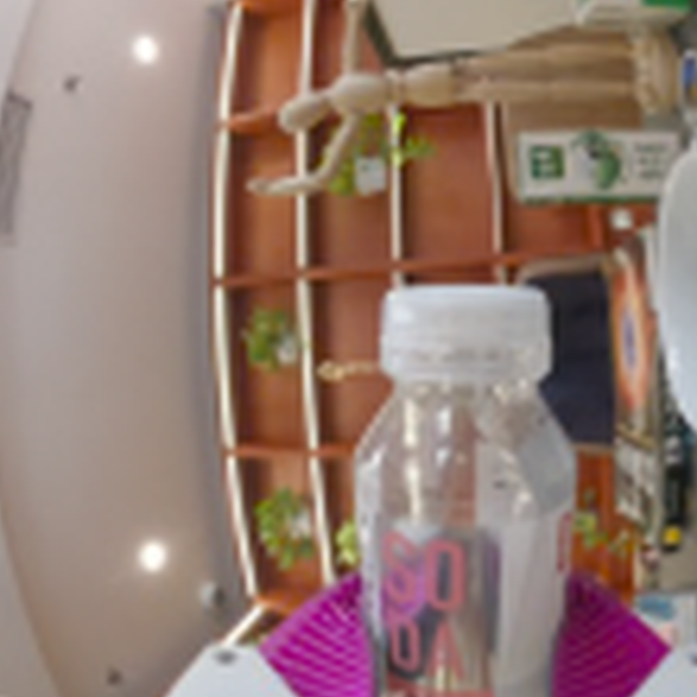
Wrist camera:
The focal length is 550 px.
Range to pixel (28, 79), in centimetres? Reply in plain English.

Measured from the camera, pixel (28, 79) is 155 centimetres away.

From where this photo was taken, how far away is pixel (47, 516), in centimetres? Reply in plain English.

Pixel (47, 516) is at a depth of 172 centimetres.

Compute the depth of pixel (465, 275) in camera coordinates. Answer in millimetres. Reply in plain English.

Measured from the camera, pixel (465, 275) is 2372 millimetres away.

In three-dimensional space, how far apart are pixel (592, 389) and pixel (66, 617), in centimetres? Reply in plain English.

Pixel (66, 617) lies at a distance from pixel (592, 389) of about 198 centimetres.

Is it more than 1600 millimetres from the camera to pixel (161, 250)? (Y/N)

Y

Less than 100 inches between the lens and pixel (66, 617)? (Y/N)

Y

